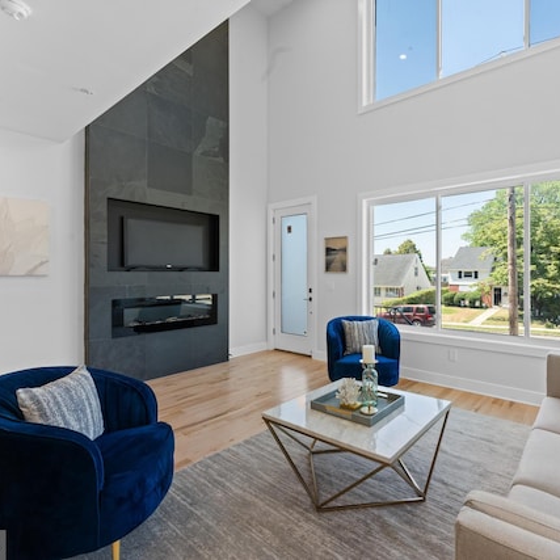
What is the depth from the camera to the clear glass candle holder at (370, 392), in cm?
217.8
